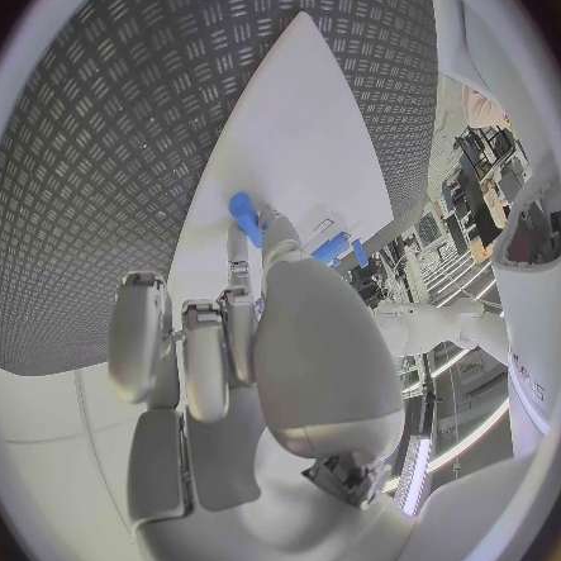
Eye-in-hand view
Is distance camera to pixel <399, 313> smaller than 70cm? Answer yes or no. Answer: Yes.
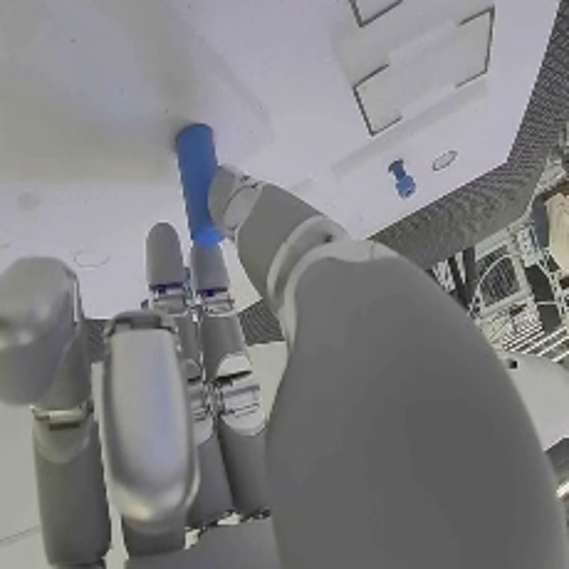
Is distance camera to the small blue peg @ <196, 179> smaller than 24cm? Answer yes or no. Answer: Yes.
